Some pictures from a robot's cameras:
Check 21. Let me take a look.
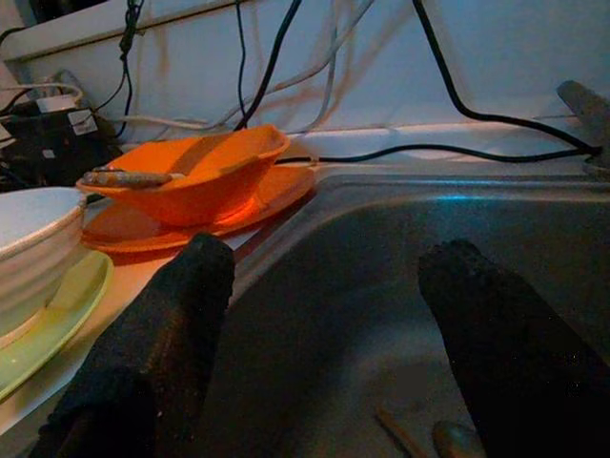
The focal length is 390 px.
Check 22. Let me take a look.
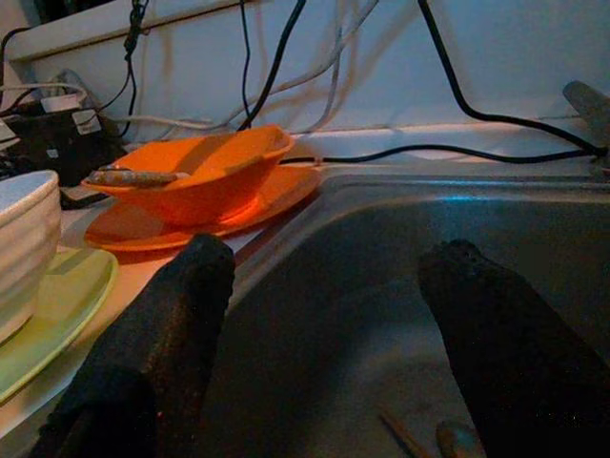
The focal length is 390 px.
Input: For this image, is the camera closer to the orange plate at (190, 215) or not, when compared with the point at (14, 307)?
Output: no
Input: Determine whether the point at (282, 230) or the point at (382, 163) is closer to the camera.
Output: In the depth comparison of the point at (282, 230) and the point at (382, 163), the closer one is the point at (282, 230).
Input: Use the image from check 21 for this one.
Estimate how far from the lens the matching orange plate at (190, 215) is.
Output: From where the picture was taken, the matching orange plate at (190, 215) is about 32.2 centimeters away.
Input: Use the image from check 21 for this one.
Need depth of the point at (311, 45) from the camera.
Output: The depth of the point at (311, 45) is 43.3 centimeters.
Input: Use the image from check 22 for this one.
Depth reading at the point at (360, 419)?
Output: The depth of the point at (360, 419) is 33.1 centimeters.
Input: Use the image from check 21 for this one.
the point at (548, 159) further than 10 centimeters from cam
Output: yes
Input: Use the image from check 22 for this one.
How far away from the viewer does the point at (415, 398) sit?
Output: The distance from the camera to the point at (415, 398) comes out to 34.3 centimeters.
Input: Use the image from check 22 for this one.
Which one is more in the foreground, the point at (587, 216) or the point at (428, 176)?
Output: Between the point at (428, 176) and the point at (587, 216), the nearer to the camera turns out to be the point at (587, 216).
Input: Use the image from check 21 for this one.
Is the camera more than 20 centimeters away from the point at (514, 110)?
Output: yes
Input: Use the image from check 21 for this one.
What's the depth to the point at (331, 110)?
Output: The point at (331, 110) appears at a camera distance of 45.4 centimeters.
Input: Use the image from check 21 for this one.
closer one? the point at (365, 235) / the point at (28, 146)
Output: In the depth comparison of the point at (365, 235) and the point at (28, 146), the closer one is the point at (365, 235).
